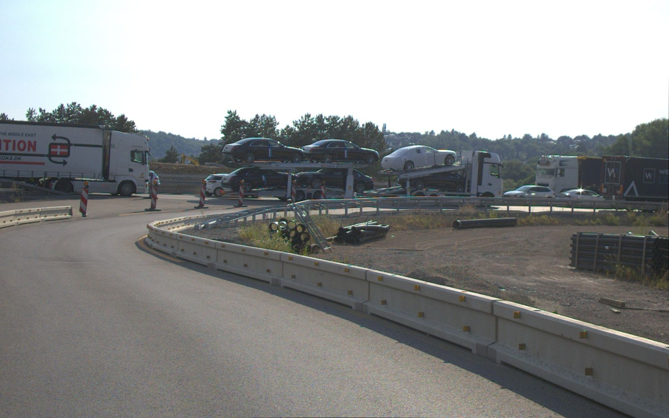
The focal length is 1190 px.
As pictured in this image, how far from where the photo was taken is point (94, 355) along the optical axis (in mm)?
10789

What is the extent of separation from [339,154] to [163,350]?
65.0 metres

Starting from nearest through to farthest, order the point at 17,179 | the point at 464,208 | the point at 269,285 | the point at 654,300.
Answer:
1. the point at 269,285
2. the point at 654,300
3. the point at 17,179
4. the point at 464,208

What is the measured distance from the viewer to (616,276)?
30.1 m

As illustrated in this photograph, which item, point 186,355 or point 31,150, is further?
point 31,150

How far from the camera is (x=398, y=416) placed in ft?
25.6

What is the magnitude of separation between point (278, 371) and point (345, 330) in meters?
2.91

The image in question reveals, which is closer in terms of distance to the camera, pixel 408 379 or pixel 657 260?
pixel 408 379

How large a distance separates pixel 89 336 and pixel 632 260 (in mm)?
20933

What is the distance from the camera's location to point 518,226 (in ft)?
227

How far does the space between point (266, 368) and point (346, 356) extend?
2.92ft

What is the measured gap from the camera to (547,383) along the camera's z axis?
30.4 ft

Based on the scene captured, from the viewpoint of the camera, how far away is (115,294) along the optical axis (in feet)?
53.9

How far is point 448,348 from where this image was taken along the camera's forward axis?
11193mm

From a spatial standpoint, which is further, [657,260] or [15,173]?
[15,173]

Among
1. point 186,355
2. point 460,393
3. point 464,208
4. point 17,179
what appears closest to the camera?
point 460,393

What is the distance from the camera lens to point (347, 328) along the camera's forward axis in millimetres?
12765

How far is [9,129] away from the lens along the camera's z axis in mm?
66143

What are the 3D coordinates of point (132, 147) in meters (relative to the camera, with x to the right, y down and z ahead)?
(-11.62, -3.34, 69.64)

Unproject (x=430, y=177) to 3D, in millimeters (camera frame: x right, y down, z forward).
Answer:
(6524, -1811, 79189)

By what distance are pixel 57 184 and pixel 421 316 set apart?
55.5 m

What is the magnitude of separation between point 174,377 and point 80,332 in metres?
3.11

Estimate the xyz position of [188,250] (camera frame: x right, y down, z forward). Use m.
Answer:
(-3.08, 0.98, 25.59)
